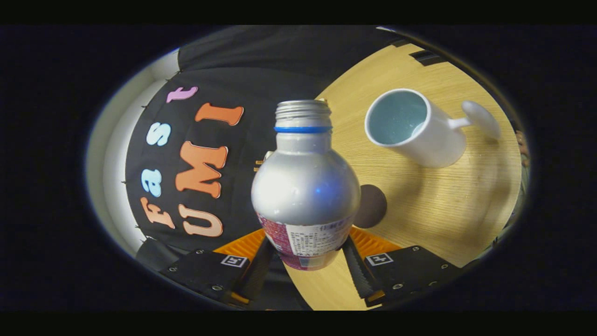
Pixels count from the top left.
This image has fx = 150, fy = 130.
For point (311, 288) versus point (225, 279), closer to the camera is point (225, 279).
For point (253, 119) versus point (367, 216), closer to the camera is point (367, 216).
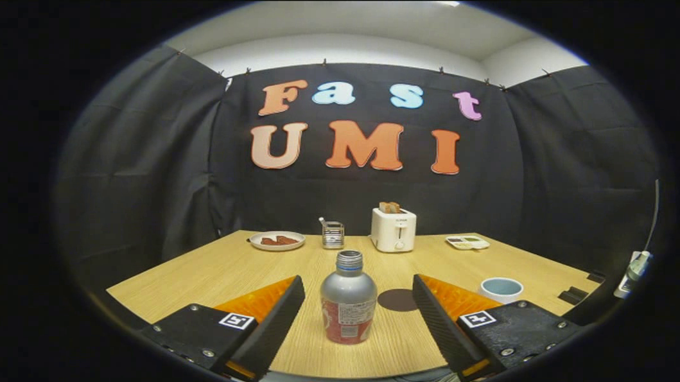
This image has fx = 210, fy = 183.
For point (474, 303) versus the table located at (205, 275), closer to the camera is point (474, 303).
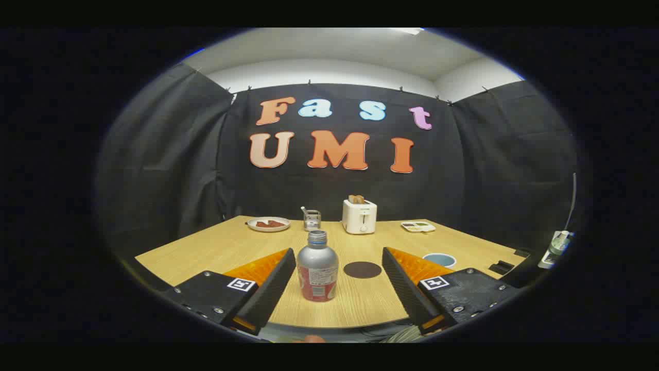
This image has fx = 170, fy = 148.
For the white toaster located at (359, 215) versus the silver bottle located at (318, 272), closer to the camera is the silver bottle.
